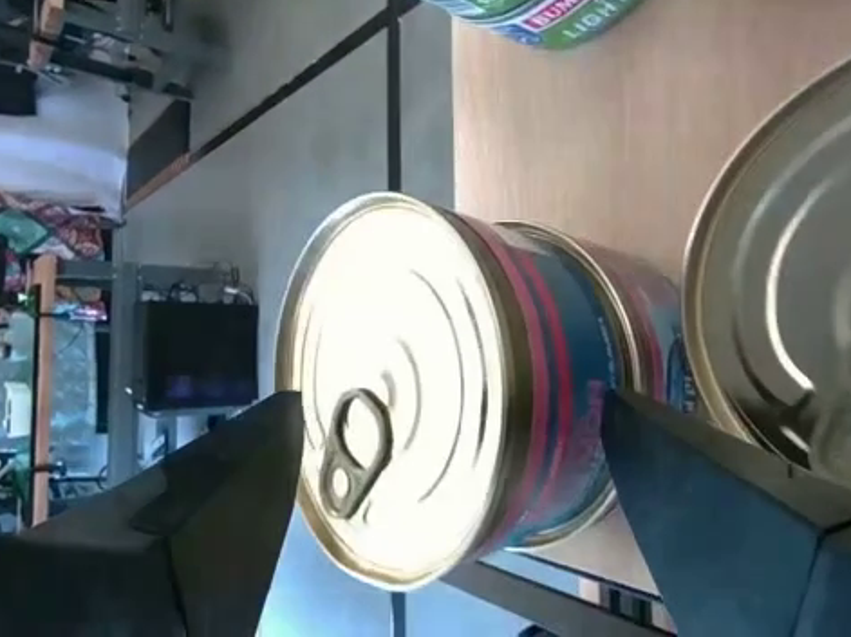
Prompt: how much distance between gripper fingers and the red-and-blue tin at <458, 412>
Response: 0.004 m

